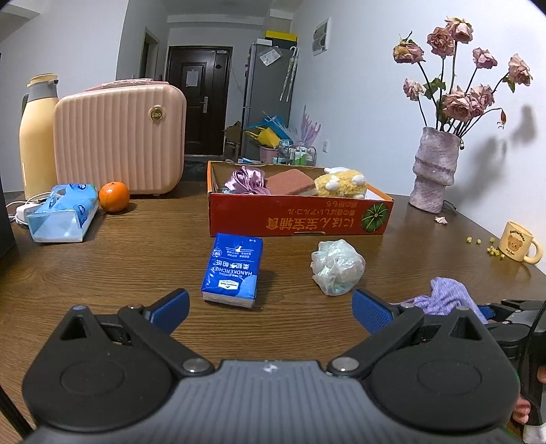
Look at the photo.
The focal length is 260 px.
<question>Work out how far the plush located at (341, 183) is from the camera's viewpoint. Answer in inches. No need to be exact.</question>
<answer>17 in</answer>
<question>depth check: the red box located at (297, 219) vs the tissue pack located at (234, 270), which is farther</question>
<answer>The red box</answer>
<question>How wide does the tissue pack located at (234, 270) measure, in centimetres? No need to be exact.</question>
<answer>5 cm</answer>
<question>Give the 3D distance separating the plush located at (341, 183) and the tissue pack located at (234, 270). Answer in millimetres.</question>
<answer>255 mm</answer>
